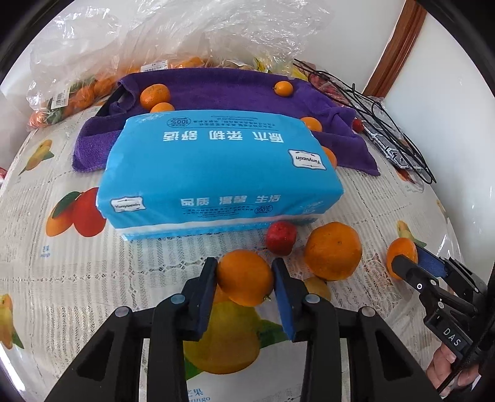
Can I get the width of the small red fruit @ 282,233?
2.1 cm.
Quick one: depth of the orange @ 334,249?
11.3 cm.
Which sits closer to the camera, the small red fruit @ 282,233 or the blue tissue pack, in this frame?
The blue tissue pack.
